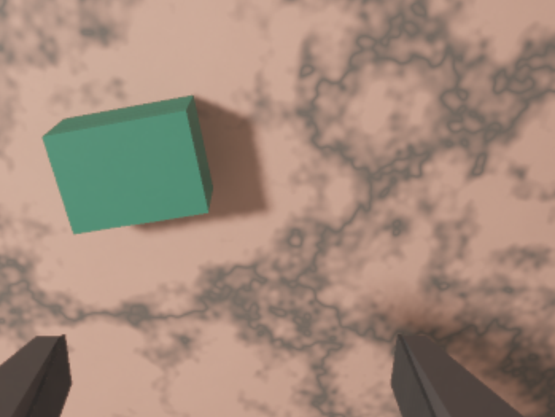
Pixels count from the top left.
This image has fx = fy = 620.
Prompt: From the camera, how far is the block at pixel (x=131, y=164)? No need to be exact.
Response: About 22cm.

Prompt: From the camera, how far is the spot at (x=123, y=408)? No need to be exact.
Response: About 29cm.

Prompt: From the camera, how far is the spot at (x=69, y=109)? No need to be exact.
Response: About 24cm.

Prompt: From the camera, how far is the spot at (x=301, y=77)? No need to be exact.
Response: About 24cm.

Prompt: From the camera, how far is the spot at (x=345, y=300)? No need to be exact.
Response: About 27cm.

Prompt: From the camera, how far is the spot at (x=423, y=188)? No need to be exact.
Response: About 25cm.

